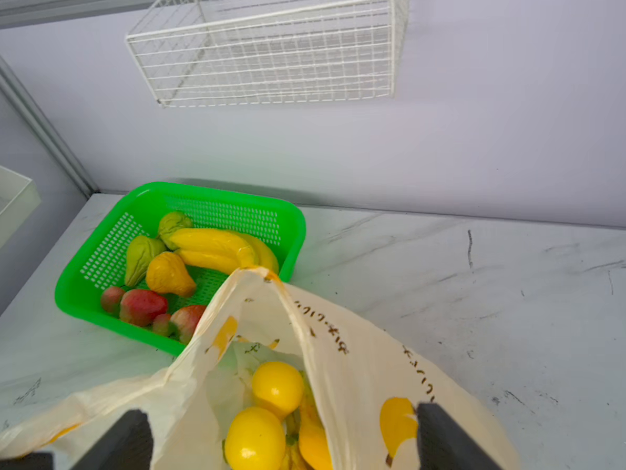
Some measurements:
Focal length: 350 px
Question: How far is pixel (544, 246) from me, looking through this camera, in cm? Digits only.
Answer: 57.7

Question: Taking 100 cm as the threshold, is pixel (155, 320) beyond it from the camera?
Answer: no

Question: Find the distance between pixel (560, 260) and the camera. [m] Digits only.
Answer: 0.560

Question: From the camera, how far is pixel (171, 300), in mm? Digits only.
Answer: 590

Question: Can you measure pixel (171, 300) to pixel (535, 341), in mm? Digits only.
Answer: 540

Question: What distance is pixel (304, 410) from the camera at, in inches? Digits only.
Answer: 15.2

